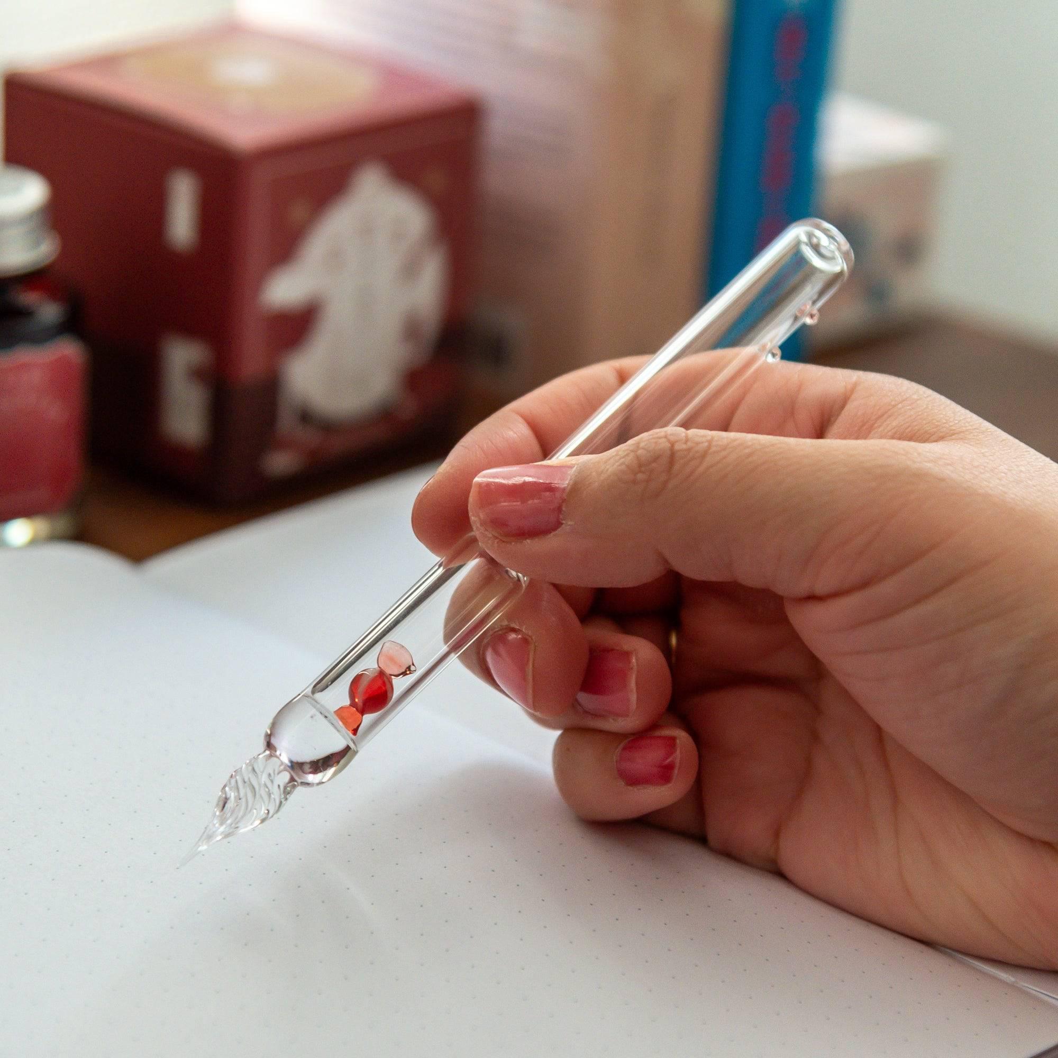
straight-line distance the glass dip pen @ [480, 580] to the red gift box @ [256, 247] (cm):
10.7
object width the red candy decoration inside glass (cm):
0.6
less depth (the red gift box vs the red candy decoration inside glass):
red candy decoration inside glass
